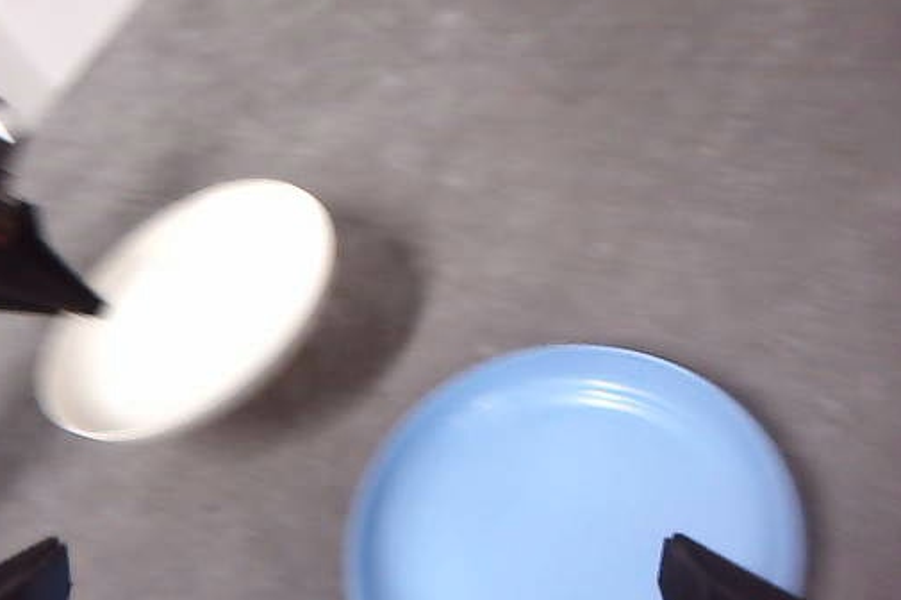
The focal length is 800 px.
Operator: Sweeping sideways from the photo's centre, which direction gets you to the white plate near (213, 290) before you hit the edge, left or right?
Robot: Left
Operator: If we cropped this photo down to only its left half, would the white plate near (213, 290) still be in it?
Robot: Yes
